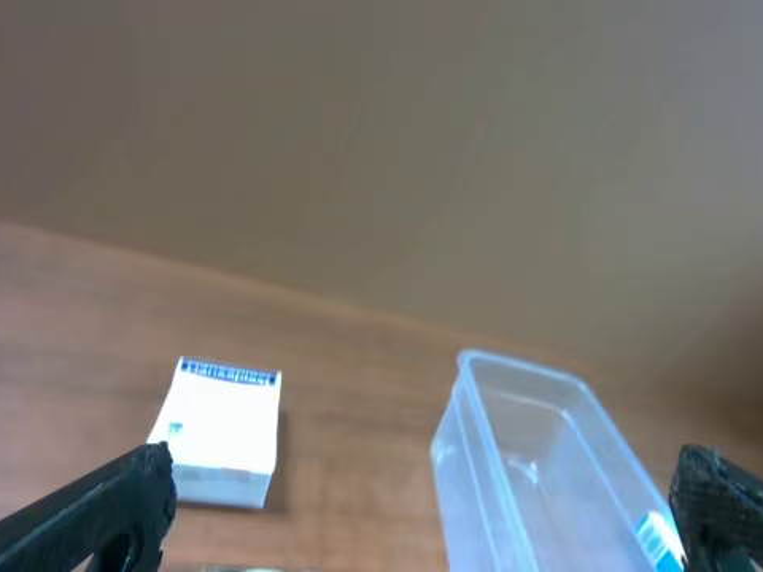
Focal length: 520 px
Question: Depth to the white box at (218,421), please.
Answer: 13.8 in

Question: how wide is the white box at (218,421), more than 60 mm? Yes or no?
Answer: yes

